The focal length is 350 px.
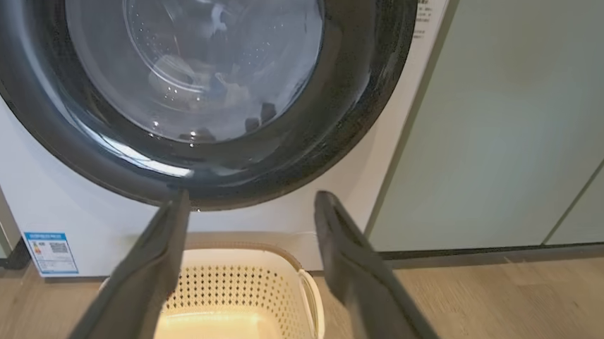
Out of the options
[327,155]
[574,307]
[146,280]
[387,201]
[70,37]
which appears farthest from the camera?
[574,307]

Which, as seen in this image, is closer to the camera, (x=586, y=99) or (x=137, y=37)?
(x=137, y=37)

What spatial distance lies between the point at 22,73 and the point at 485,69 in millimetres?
593

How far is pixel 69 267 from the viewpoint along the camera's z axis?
583 mm

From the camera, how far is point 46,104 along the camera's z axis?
1.235ft

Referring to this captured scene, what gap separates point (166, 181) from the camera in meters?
0.474

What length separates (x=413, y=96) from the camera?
50.7cm

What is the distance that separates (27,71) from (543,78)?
69.1 cm

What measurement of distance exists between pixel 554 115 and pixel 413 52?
290 millimetres

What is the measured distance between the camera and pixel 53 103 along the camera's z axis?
38.1cm

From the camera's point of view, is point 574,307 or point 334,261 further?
point 574,307

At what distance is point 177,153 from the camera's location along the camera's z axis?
0.472 metres

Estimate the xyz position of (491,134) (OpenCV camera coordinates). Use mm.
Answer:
(298, -57, 582)

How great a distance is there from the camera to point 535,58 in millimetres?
511

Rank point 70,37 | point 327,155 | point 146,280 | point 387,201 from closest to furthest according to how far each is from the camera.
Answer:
point 146,280 < point 70,37 < point 327,155 < point 387,201

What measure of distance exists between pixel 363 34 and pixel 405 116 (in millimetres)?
162

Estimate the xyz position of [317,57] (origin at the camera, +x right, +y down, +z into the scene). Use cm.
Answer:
(1.9, -13.9, 42.6)

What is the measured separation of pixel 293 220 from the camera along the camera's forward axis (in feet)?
2.007

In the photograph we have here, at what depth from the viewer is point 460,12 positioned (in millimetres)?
444

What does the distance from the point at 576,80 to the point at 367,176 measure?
341 mm

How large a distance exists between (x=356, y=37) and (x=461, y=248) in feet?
1.775

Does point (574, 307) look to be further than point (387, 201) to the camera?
Yes

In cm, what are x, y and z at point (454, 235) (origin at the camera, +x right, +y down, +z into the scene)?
(29.9, 13.0, 72.8)
